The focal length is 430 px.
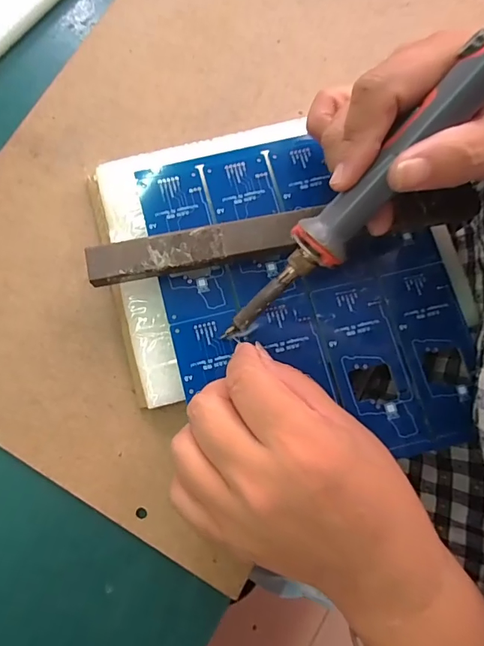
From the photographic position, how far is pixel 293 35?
0.302m

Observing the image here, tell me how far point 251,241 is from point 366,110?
8.5 centimetres

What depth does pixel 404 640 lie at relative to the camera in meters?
0.195

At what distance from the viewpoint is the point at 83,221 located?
25.9 cm

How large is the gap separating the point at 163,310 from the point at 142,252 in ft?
0.120

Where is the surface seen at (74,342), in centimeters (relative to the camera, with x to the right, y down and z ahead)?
(-10.5, 0.9, 24.9)

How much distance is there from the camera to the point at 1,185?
25.4 cm

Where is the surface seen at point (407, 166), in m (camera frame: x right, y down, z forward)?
(0.061, -0.063, 0.173)

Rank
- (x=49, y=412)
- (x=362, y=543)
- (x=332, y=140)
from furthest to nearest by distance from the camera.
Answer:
(x=49, y=412), (x=332, y=140), (x=362, y=543)

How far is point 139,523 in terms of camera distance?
0.242m

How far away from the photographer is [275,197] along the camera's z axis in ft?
0.845

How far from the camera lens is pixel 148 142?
274 millimetres

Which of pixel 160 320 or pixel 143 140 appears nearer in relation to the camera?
pixel 160 320

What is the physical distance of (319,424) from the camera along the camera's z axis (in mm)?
185

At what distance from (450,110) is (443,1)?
0.716ft

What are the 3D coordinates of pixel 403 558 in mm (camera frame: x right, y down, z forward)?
(60, 90, 188)

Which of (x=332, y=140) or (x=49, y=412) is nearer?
(x=332, y=140)

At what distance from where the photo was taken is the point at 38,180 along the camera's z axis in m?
0.259

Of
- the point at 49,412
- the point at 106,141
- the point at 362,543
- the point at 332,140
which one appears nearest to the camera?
the point at 362,543

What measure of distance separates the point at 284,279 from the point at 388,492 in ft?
0.336

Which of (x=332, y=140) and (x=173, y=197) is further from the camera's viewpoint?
(x=173, y=197)

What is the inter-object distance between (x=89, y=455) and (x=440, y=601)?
175 millimetres

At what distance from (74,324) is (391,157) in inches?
7.51
